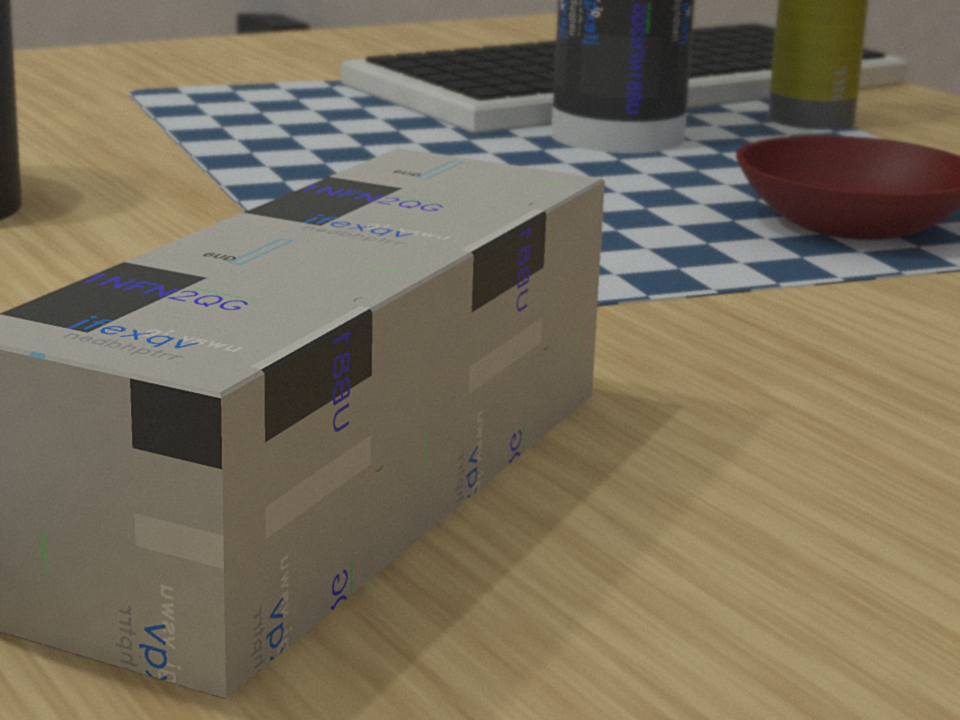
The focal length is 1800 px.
which is nearer, the bowl @ <853, 173> or the box @ <283, 406>
Answer: The box.
Which is the far one, point <10, 623> or point <520, 298>?
Answer: Point <520, 298>.
Please give distance of the box @ <283, 406> from the bowl @ <853, 173>.
Answer: 46.0 centimeters.
Distance of point <494, 304> from the lens?
Answer: 47.2 centimeters.
quick check: point <89, 292> or point <28, 115> closer to cam?
Answer: Point <89, 292>.
